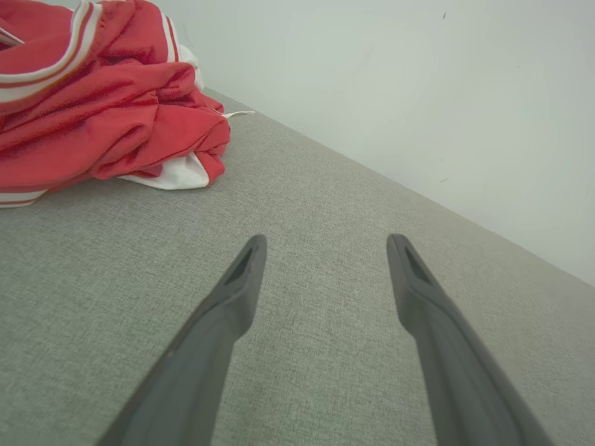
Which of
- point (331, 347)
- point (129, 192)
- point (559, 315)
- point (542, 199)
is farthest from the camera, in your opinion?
point (542, 199)

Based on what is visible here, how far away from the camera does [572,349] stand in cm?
29.5

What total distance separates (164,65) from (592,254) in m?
0.941

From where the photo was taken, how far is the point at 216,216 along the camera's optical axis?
0.805ft

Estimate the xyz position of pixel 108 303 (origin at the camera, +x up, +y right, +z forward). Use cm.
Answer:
(-4.6, -10.7, 17.4)

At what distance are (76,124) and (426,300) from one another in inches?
8.75

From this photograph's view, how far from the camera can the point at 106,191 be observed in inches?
8.91

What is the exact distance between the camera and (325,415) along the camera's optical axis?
0.560 feet

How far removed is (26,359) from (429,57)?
2.087ft

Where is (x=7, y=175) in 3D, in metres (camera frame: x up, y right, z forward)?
(0.026, -0.161, 0.174)

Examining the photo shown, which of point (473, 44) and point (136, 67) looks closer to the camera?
point (136, 67)

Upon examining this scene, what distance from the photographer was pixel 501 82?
0.518 meters

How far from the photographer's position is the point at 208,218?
0.240 meters

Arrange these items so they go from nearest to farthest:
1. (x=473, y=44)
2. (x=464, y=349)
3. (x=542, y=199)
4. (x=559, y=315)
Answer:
(x=464, y=349) < (x=559, y=315) < (x=473, y=44) < (x=542, y=199)

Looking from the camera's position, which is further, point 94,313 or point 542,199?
point 542,199

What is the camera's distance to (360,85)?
22.24 inches

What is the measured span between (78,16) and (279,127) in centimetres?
27.5

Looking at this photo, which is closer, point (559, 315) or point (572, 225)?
point (559, 315)

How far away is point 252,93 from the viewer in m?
0.605

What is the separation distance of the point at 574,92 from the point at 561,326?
0.449 m

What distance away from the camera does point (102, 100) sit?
199 mm

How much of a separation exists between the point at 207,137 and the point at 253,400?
0.190 meters

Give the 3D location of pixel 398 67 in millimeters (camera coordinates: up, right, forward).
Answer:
(283, 182, 538)
